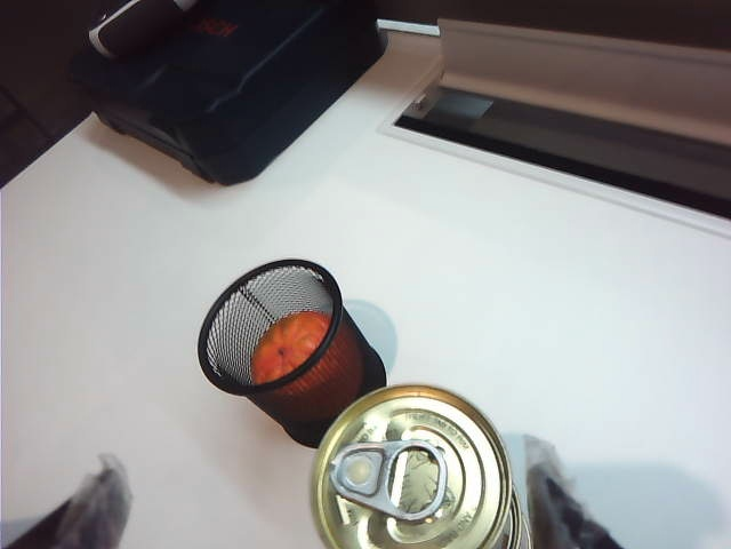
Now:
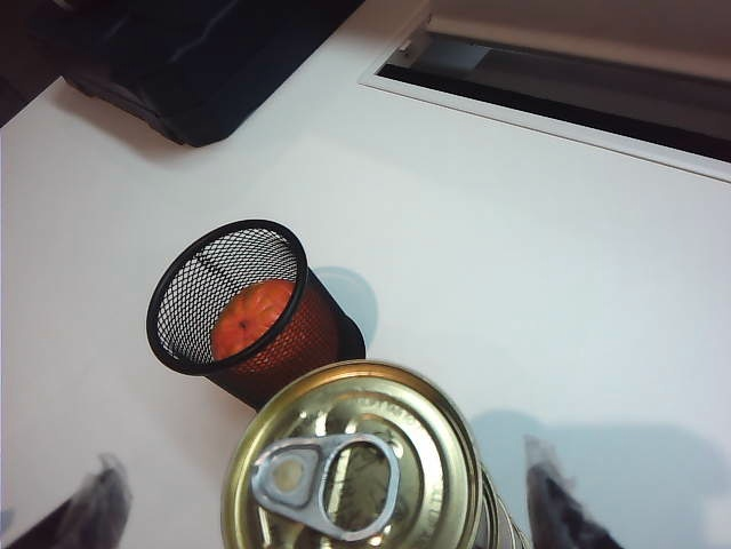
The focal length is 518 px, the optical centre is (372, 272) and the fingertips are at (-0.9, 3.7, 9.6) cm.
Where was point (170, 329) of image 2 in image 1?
[217, 355]
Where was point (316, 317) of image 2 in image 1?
[346, 346]
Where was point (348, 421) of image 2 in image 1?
[404, 431]
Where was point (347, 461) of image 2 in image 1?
[405, 461]
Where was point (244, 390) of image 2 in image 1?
[280, 410]
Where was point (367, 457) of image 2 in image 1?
[420, 458]
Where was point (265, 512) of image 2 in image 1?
[342, 500]
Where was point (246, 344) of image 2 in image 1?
[285, 370]
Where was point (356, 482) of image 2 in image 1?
[413, 477]
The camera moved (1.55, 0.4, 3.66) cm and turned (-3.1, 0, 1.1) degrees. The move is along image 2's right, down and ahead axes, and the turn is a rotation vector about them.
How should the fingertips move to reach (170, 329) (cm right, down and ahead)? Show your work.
Same point in image 1: (217, 355)
Lens distortion: small
Without the rotation = (217, 355) rotated by (3.1, 0, -1.1) degrees = (219, 329)
Shift in x = 219 − 170 = 49 px
Pixels from centre = 219 − 372 = -153 px
Depth = (focal length × move right − pixels from centre × move ahead) ÷ shift = (518 × 1.55 − (-153) × 3.66) ÷ 49 = (802.9 − (-559.98)) ÷ 49 = 1362.88 ÷ 49 = 27.8 cm
Right of the camera ≈ -10.7 cm
Down from the camera ≈ 3.0 cm
Offset = (right, down, depth) − fingertips = (-10.7, 3.0, 27.8) − (-0.9, 3.7, 9.6) = (-9.8, -0.7, 18.2) cm
Between the fingers? no
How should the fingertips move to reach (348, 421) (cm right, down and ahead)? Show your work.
Same point in image 1: (404, 431)
Lens distortion: small
Without the rotation = (404, 431) rotated by (3.1, 0, -1.1) degrees = (406, 400)
Shift in x = 406 − 348 = 58 px
Pixels from centre = 406 − 372 = 34 px
Depth = (focal length × move right − pixels from centre × move ahead) ÷ shift = (518 × 1.55 − 34 × 3.66) ÷ 58 = (802.9 − 124.44) ÷ 58 = 678.46 ÷ 58 = 11.7 cm
Right of the camera = (x − centre x) × depth ÷ focal length = (348 − 372) × 11.7 ÷ 518 = -0.5 cm
Down from the camera = (y − centre y) × depth ÷ focal length = (421 − 272) × 11.7 ÷ 518 = 3.4 cm
Offset = (right, down, depth) − fingertips = (-0.5, 3.4, 11.7) − (-0.9, 3.7, 9.6) = (0.4, -0.3, 2.1) cm
Between the fingers? no
